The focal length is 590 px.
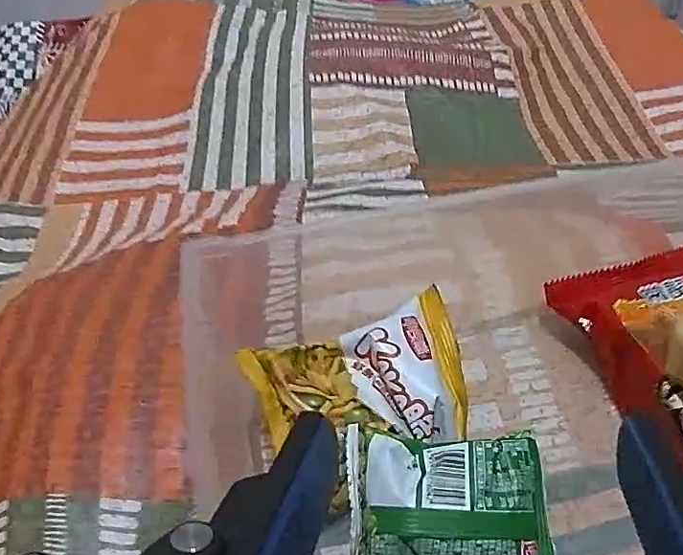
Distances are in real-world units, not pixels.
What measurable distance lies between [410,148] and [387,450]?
32.2 centimetres

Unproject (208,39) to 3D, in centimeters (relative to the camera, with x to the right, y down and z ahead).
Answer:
(-14.6, -23.9, 56.2)

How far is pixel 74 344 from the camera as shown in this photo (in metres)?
0.273

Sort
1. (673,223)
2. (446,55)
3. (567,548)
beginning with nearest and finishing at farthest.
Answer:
(567,548), (673,223), (446,55)

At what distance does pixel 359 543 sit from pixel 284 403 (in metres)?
0.056

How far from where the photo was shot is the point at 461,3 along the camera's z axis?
683mm

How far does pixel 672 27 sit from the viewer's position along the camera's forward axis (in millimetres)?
550

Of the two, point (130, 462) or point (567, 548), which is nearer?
point (567, 548)

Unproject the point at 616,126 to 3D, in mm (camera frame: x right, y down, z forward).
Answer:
(253, -144, 495)

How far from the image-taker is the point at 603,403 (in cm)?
22.0

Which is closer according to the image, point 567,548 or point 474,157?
point 567,548

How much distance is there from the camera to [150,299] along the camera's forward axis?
29.8 centimetres

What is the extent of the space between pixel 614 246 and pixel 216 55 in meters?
0.429

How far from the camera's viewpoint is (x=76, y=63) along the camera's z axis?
21.83 inches

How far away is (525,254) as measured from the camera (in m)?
0.286

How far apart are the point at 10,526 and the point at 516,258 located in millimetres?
270

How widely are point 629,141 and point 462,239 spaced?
288 millimetres

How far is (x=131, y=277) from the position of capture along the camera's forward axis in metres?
0.319

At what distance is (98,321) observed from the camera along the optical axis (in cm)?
28.6

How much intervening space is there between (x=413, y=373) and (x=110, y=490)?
0.133 m

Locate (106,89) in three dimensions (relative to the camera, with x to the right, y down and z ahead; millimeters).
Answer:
(-238, -178, 527)

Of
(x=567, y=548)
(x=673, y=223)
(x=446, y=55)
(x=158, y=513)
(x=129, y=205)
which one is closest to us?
(x=567, y=548)

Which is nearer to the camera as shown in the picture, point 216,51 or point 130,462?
point 130,462
